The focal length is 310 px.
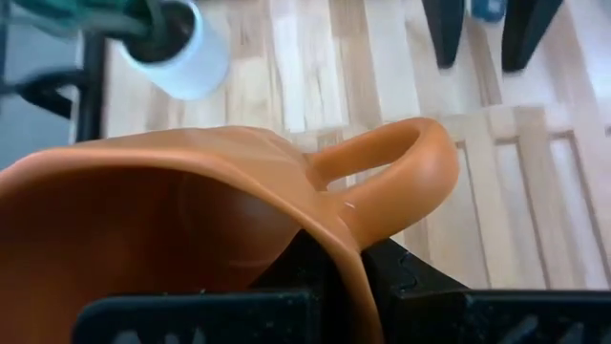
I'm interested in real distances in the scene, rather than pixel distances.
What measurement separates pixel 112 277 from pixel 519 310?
0.404 feet

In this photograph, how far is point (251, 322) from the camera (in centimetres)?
3.5

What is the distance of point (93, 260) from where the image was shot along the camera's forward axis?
0.345ft

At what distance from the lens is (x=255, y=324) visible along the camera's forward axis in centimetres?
3.5

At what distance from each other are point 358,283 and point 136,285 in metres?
0.09

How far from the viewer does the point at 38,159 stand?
0.06 meters

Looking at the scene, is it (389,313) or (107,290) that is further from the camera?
(107,290)

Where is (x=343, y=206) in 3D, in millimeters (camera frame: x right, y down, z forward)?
(9, 9, 79)

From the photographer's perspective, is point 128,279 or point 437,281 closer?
point 437,281

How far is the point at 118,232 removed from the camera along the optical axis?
0.369 feet

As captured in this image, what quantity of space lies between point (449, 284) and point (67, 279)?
0.365 ft

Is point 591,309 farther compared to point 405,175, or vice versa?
point 405,175

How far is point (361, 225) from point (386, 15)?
0.859 feet

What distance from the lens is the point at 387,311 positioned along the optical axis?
61 millimetres

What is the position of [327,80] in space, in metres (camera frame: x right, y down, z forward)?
(0.018, -0.083, 0.278)

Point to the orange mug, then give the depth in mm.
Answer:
(191, 220), 135 mm

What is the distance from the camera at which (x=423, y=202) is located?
79 millimetres

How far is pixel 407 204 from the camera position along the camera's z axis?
0.08 m

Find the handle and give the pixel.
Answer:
(401, 157)
